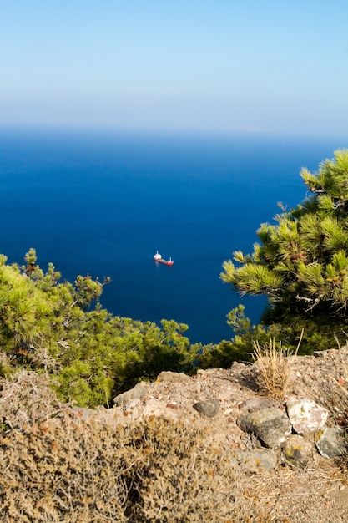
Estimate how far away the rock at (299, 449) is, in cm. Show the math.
Endpoints: (297, 435), (297, 467)
Physical span ≈ 24.2 cm
Span in the image = 467 - 435 = 32 px
Focal length ≈ 430 px
Depth = focal length · physical span / span in the image = 430 · 24.2 / 32 = 325.2 cm
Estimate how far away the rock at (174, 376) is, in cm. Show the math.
Endpoints: (156, 377), (192, 378)
Physical span ≈ 35.7 cm
Span in the image = √((192 - 156)² + (378 - 377)²) = 36 px
Depth = focal length · physical span / span in the image = 430 · 35.7 / 36 = 426.4 cm
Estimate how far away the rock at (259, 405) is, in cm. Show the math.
Endpoints: (238, 407), (272, 400)
Physical span ≈ 29.0 cm
Span in the image = √((272 - 238)² + (407 - 400)²) = 35 px
Depth = focal length · physical span / span in the image = 430 · 29.0 / 35 = 356.3 cm
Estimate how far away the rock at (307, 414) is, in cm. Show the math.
Endpoints: (287, 415), (328, 415)
Physical span ≈ 32.5 cm
Span in the image = 328 - 287 = 41 px
Depth = focal length · physical span / span in the image = 430 · 32.5 / 41 = 340.9 cm
